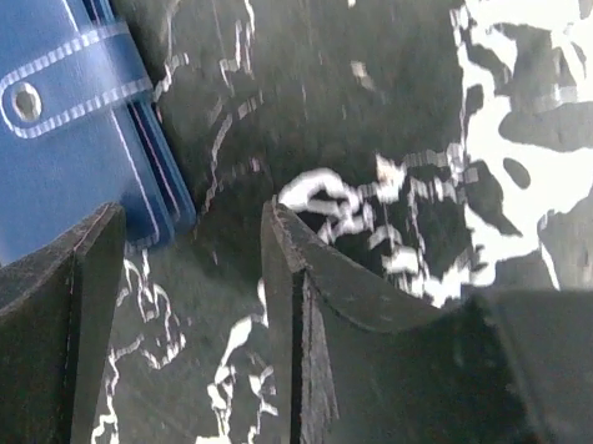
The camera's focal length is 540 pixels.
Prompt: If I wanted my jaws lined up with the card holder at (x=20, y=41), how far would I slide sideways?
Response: 47 millimetres left.

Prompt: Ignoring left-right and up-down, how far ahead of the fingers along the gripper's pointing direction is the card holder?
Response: 39 millimetres.

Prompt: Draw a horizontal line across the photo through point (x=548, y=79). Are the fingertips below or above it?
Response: Below.

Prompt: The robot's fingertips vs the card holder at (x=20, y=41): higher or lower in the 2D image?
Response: Lower.

